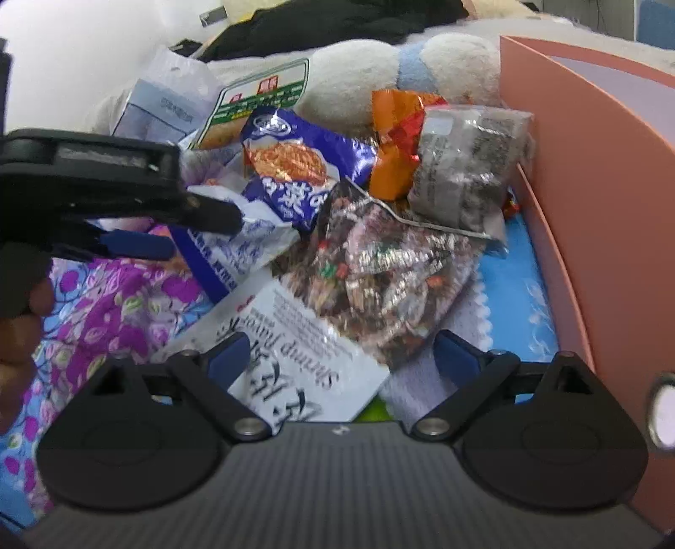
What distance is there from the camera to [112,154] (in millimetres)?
98

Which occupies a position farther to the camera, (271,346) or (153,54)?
(153,54)

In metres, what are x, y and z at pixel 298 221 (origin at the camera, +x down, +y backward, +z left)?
(-0.028, -0.222, 0.032)

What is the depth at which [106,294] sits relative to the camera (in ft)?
0.78

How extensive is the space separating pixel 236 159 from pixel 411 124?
0.783ft

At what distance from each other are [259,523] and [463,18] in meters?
0.93

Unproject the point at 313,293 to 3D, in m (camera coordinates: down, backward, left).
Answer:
(0.020, -0.192, 0.018)

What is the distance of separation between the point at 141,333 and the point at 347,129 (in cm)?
25.3

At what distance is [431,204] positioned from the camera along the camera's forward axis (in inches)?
7.71

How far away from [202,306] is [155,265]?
0.265 feet

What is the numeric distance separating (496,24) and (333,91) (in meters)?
0.65

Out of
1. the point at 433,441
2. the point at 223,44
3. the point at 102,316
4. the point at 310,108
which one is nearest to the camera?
the point at 433,441

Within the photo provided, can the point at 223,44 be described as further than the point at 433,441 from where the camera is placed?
Yes

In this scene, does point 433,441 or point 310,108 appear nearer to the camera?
point 433,441

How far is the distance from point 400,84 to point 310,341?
0.786ft

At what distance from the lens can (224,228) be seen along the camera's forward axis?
0.17 metres

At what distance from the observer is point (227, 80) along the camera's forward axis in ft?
1.57

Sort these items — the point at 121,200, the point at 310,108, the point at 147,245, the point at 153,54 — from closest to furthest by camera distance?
the point at 121,200 → the point at 147,245 → the point at 310,108 → the point at 153,54

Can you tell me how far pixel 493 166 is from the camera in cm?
17.6

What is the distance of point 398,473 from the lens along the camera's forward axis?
0.04 metres

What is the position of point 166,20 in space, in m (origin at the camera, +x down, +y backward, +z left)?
(-1.544, -1.324, 1.134)

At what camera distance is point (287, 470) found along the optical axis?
1.73 inches

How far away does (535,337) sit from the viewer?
14.7cm
